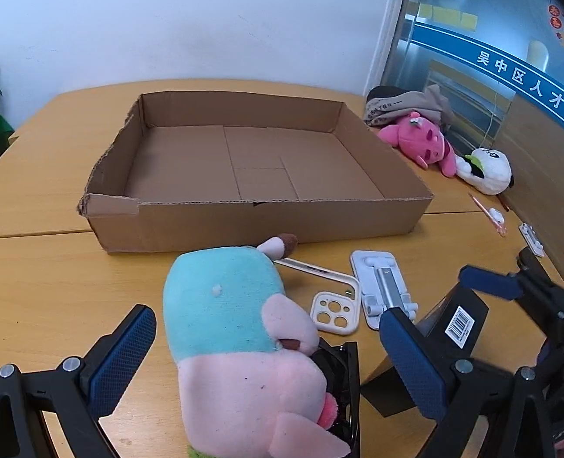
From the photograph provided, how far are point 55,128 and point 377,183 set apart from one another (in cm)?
75.7

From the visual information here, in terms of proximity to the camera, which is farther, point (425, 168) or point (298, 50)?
point (298, 50)

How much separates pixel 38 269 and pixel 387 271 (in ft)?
1.40

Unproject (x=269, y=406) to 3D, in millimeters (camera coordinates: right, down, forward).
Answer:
(-5, 96, 121)

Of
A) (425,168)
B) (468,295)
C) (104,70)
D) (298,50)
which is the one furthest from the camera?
(298,50)

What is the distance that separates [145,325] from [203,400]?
2.34 inches

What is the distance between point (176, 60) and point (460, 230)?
0.99m

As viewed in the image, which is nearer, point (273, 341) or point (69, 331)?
point (273, 341)

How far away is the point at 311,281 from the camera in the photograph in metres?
0.29

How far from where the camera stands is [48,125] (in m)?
0.46

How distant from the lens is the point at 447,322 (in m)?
0.17

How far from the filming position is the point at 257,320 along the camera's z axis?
155 mm

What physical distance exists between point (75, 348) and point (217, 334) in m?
0.17

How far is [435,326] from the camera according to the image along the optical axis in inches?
6.40

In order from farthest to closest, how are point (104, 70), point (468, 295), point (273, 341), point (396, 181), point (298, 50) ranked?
point (298, 50)
point (104, 70)
point (396, 181)
point (468, 295)
point (273, 341)

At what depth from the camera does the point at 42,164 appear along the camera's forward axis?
13.58 inches

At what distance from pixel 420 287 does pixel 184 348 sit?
0.30 m

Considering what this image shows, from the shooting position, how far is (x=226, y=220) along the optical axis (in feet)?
0.84

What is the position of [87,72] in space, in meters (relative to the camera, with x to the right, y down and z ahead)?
(-0.699, -0.575, 0.649)

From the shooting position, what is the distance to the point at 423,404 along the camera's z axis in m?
0.07

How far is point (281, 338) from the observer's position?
0.15m

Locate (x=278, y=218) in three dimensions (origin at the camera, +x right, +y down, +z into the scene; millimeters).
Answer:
(-4, -11, 275)

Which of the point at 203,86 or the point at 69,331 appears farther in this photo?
the point at 203,86
